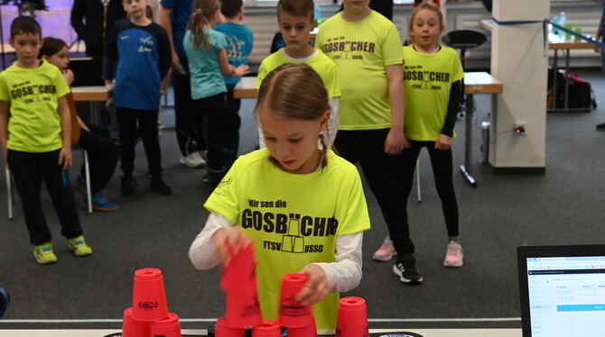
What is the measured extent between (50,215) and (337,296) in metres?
3.83

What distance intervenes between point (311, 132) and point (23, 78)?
289 centimetres

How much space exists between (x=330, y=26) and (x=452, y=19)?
729 cm

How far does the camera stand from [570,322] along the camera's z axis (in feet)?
4.49

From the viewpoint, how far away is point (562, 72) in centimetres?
844

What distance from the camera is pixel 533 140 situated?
5.83 meters

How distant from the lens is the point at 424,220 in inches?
195

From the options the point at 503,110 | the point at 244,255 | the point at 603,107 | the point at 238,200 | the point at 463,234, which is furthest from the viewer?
the point at 603,107

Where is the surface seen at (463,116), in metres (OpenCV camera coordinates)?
(1.64, -0.53, 8.28)

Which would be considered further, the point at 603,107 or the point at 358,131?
the point at 603,107

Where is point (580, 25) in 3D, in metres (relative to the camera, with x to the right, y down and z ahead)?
(3.63, -1.87, 10.64)

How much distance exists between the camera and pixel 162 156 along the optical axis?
697 cm

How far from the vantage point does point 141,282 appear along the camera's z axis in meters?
1.44

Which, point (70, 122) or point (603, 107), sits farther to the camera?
point (603, 107)

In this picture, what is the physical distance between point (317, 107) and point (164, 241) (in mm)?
3166

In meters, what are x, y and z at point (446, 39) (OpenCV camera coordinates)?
(1.30, -1.17, 7.34)

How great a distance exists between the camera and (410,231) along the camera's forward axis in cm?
474

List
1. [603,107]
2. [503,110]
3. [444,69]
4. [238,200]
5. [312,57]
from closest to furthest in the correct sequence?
[238,200], [312,57], [444,69], [503,110], [603,107]

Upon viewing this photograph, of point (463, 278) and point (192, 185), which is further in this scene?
point (192, 185)

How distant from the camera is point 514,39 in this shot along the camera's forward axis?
5660mm

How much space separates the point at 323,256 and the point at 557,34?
7.24 metres

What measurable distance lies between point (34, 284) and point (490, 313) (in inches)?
86.9

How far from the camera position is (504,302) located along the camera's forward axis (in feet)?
12.0
